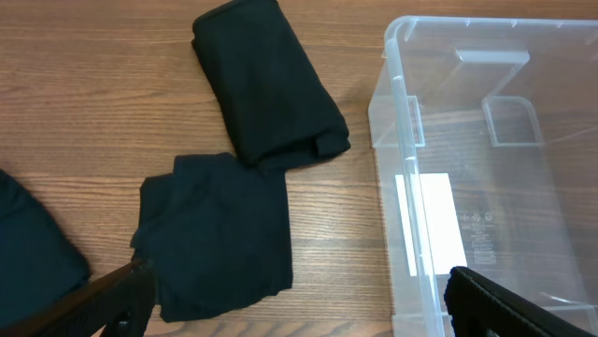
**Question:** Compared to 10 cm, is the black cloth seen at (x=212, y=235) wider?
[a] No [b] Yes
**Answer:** [b] Yes

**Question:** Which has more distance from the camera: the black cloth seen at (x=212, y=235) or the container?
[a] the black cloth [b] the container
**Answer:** [b] the container

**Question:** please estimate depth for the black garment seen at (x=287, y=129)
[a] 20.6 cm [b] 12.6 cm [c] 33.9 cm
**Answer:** [c] 33.9 cm

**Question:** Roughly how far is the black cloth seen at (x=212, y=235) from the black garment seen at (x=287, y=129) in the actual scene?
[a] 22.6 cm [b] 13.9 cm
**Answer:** [b] 13.9 cm

